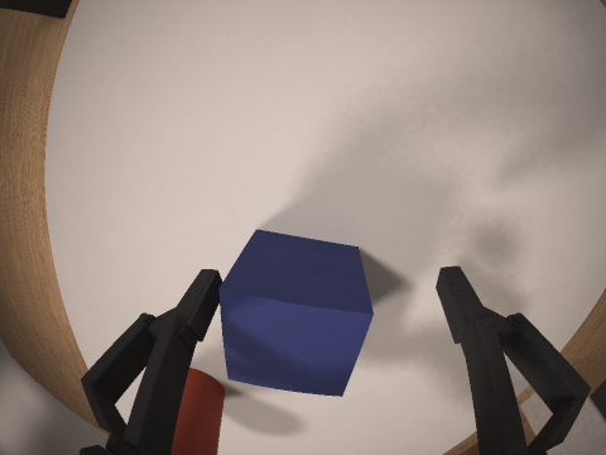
**Question:** The block @ (294, 314) and the surface at (484, 293): which one is nearer to the camera? Answer in a sentence.
**Answer:** Pretty sure it's the block @ (294, 314).

**Question:** I want to know how far the cup @ (200, 416) is from the camera. Tell me briefly.
**Answer:** Depth: 18.1cm.

**Question:** What's the distance to the surface at (474, 172) from the camera position? Answer in a sentence.
**Answer:** It's roughly 13.7cm from the lens.

**Question:** What's the camera depth reading for the surface at (546, 286)? Tell me briefly.
**Answer:** 16.2cm from the camera.

**Question:** At what distance from the camera does the surface at (76, 359) appear? Tell me briefly.
**Answer:** 157.3cm from the camera.

**Question:** I'd like the distance from the camera to the surface at (392, 162). Tell me briefly.
**Answer:** Estimated at 14.1cm.

